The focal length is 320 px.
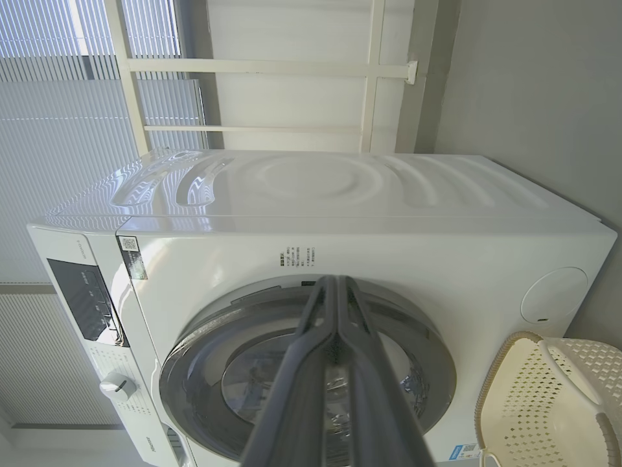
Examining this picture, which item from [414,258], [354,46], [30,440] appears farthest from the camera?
[30,440]

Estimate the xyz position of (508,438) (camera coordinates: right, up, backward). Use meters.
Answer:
(0.363, -0.378, -0.545)

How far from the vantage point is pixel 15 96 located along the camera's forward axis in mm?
1297

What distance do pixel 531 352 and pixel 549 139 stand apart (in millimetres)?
397

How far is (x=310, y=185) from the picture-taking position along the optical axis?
1.791ft

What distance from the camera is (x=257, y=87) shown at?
1142mm

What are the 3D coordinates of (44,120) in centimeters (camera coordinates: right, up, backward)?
(-111.4, 47.1, -133.8)

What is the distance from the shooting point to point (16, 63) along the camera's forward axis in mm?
1241

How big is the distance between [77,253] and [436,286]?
49.0 centimetres

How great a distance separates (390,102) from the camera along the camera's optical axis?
1.156m

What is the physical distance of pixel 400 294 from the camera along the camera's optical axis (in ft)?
1.472

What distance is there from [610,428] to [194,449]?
0.656 metres

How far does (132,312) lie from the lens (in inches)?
18.37

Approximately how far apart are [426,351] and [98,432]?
2.835 meters

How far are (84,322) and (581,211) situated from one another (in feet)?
2.537

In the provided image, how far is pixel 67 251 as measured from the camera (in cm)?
42.5

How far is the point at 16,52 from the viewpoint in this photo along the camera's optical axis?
1.225 meters

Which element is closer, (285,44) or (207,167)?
(207,167)

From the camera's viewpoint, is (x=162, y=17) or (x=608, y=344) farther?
(x=162, y=17)

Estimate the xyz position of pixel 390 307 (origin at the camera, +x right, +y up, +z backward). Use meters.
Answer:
(0.105, -0.096, -0.404)

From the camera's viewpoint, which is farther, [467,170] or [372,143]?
[372,143]

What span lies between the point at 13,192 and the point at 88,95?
0.636 m

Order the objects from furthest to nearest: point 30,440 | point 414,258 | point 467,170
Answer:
point 30,440
point 467,170
point 414,258
